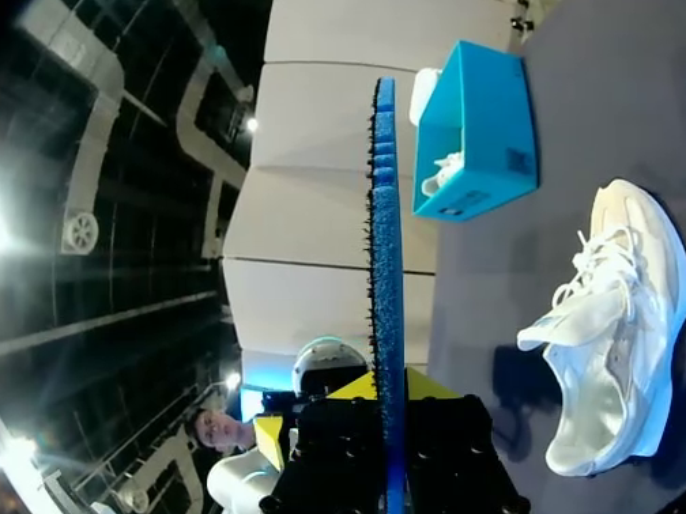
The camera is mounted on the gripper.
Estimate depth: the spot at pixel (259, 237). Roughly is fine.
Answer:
roughly 71 inches
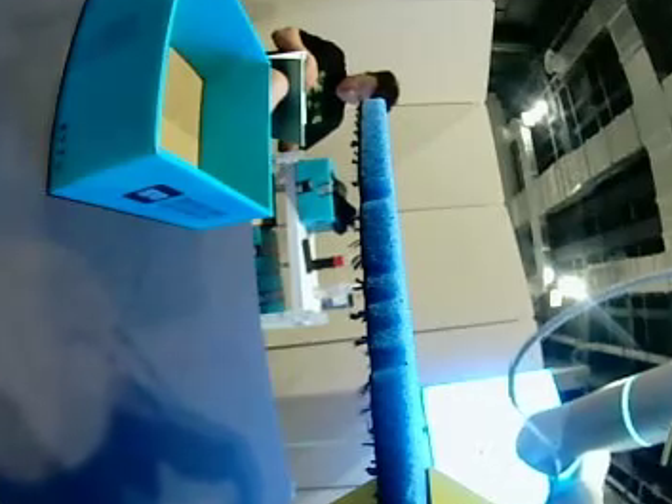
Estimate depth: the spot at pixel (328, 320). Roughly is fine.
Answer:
roughly 88 inches
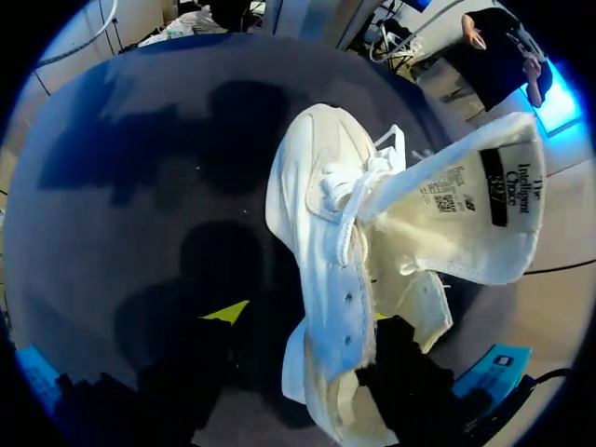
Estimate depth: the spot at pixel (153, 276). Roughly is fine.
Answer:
roughly 6 inches
